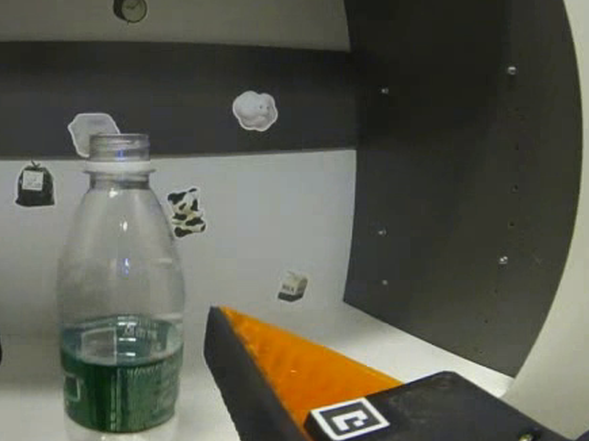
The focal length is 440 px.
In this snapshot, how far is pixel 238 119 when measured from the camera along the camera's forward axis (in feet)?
1.312

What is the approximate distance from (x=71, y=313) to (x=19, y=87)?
0.807ft

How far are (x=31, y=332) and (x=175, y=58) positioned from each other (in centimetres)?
32.9

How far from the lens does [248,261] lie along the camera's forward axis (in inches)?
17.50

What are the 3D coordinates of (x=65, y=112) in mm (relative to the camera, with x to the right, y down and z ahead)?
(-190, -101, 315)

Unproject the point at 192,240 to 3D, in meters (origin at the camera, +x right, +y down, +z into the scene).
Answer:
(-0.095, 0.021, 0.405)

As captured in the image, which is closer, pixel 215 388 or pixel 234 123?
pixel 215 388

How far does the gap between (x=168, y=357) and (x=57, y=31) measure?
12.30 inches

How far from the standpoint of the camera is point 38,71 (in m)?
0.294

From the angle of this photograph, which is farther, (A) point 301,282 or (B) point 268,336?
(A) point 301,282

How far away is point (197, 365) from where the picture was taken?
1.245 ft

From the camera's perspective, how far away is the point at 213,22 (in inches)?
14.45

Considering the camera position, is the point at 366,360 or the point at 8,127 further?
the point at 366,360

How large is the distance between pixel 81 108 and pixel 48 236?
0.133 m

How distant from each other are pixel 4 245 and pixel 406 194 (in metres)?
0.382

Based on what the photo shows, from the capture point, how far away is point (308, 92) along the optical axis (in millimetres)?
435

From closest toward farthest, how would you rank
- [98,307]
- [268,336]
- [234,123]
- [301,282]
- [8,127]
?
[268,336] → [98,307] → [8,127] → [234,123] → [301,282]

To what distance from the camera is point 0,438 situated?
0.220 metres

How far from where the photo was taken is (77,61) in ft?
1.016

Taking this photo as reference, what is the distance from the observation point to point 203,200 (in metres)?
0.400

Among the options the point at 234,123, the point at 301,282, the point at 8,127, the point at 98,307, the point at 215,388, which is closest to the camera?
the point at 98,307

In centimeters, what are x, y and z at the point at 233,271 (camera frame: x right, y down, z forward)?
(-5.9, 5.8, 43.8)

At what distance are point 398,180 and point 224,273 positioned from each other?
203mm
